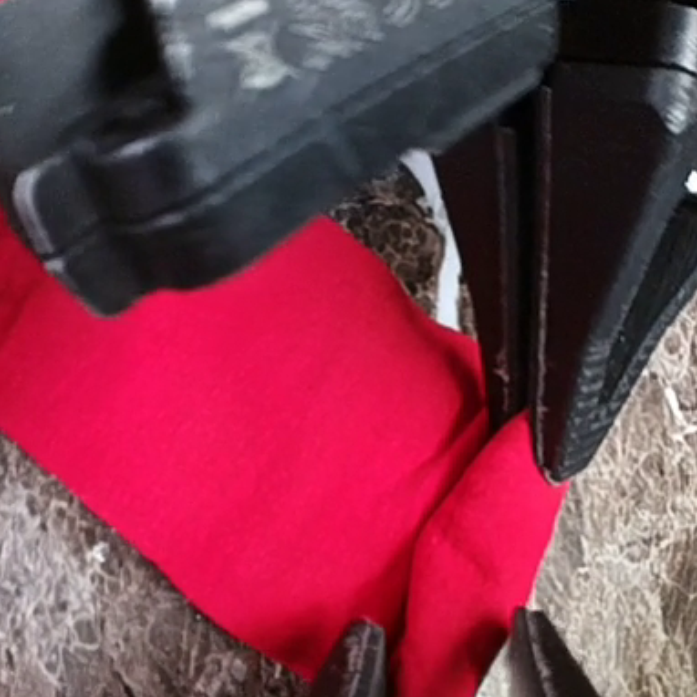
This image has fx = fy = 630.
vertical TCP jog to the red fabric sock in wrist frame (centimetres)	up by 2.1
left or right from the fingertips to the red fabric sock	left
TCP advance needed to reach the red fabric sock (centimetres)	2.9
